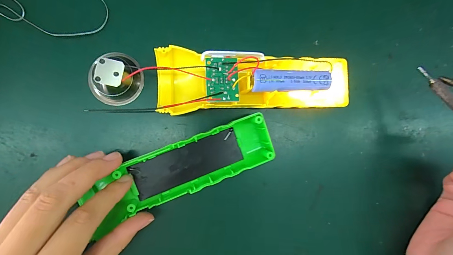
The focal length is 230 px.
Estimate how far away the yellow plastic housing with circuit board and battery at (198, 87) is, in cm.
19.3
